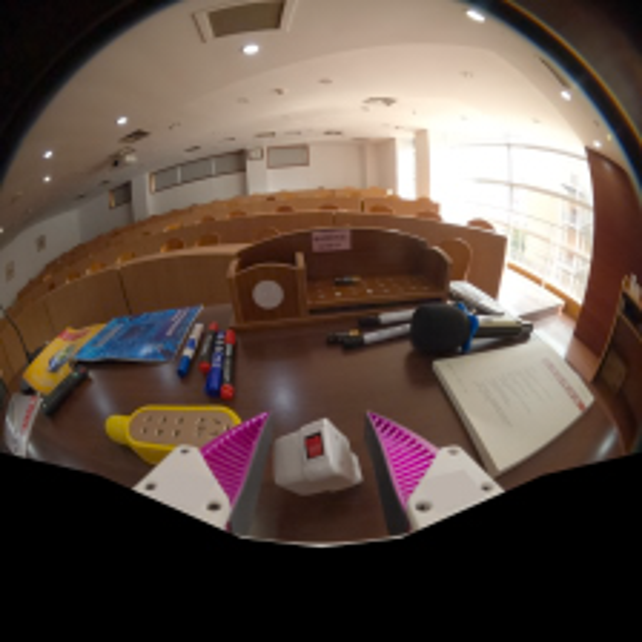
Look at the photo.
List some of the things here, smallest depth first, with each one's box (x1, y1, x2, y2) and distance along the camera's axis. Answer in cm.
yellow power strip: [106, 404, 241, 464]; 18.8 cm
blue marker: [206, 332, 226, 398]; 29.7 cm
black microphone: [410, 304, 533, 355]; 32.1 cm
red marker: [198, 321, 218, 375]; 33.4 cm
blue marker: [178, 324, 203, 378]; 33.7 cm
black pen: [341, 324, 410, 350]; 37.0 cm
wooden desk organizer: [226, 229, 450, 327]; 39.6 cm
blue booklet: [75, 307, 203, 361]; 40.3 cm
black pen: [358, 310, 416, 327]; 41.5 cm

